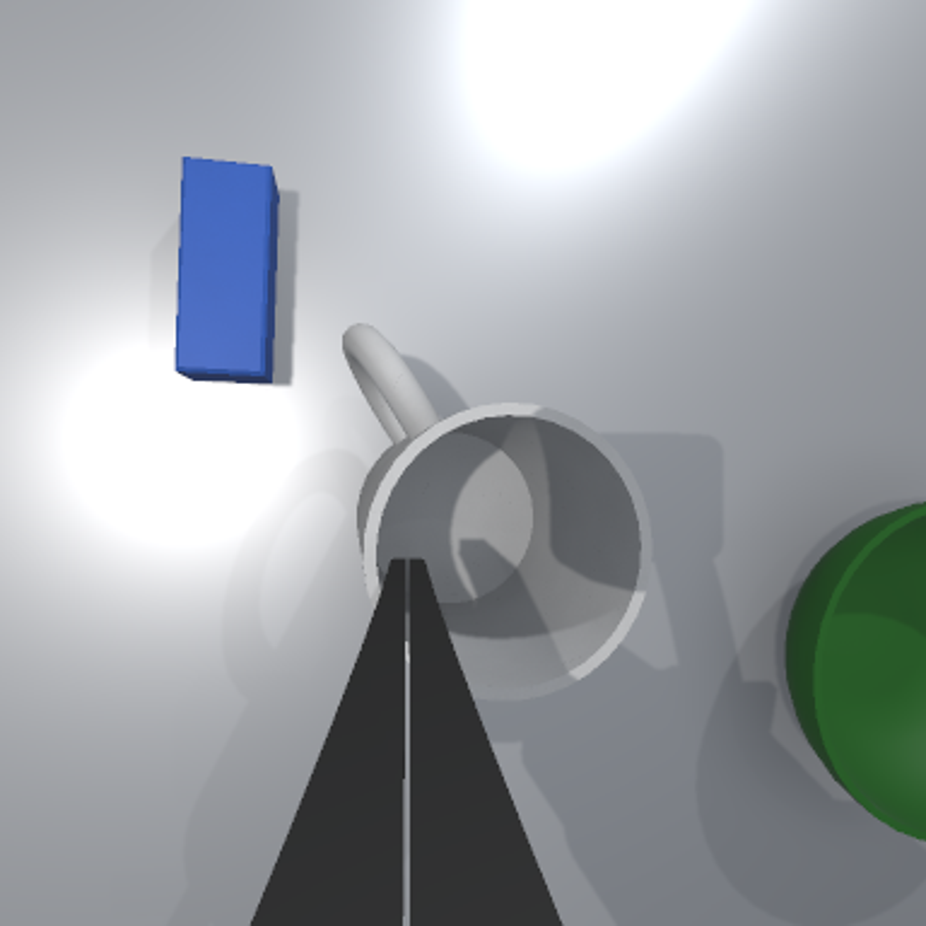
**Can you tell how far the mug at column 502, row 529 is from the camera? Reply in plain English.**
Seen from the camera, the mug at column 502, row 529 lies at a depth of 21.2 centimeters.

**how far is the bowl at column 924, row 666 off the gripper centerline, left or right? Reply in plain English.**
Laterally, the bowl at column 924, row 666 lies away from the gripper tips by 22.6 centimeters right.

**How far past the fingertips, in the pointing direction, is the bowl at column 924, row 666? Reply in plain English.**
The forward offset of the bowl at column 924, row 666 from the gripper's fingertips along the gripper's pointing direction is 7.9 centimeters.

**Sideways, where's the spot at pixel column 763, row 170 compared to the fingertips? Reply in plain English.**
Measured left/right from the fingertips, the spot at pixel column 763, row 170 sits 15.2 centimeters right.

